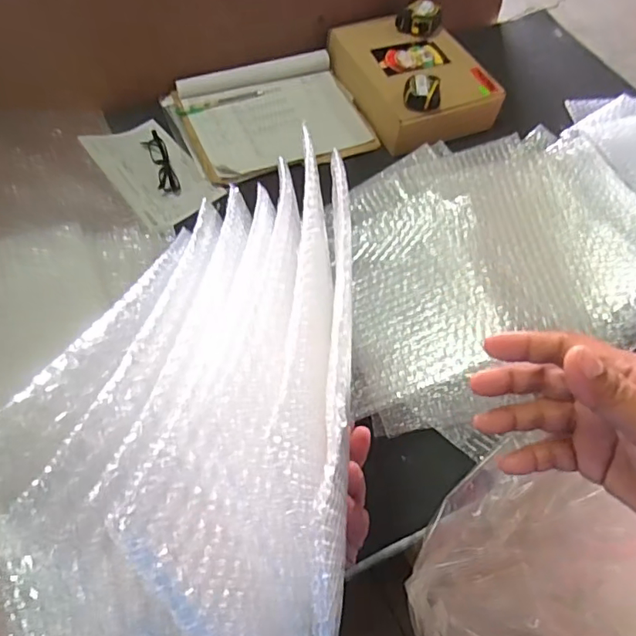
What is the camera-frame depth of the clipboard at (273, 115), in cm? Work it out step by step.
Edge pixels: (185, 135), (351, 99)
Real size across the view ≈ 29.0 cm
Size in the image = √((351 − 185)² + (135 − 99)²) = 170 px
Focal length ≈ 530 px
Depth = focal length × real size ÷ size in the image = 530 × 29.0 ÷ 170 = 90.4 cm
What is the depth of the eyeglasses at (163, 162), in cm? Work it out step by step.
Edge pixels: (151, 129), (176, 194)
Real size across the view ≈ 11.1 cm
Size in the image = √((176 − 151)² + (194 − 129)²) = 70 px
Depth = focal length × real size ÷ size in the image = 530 × 11.1 ÷ 70 = 84.0 cm
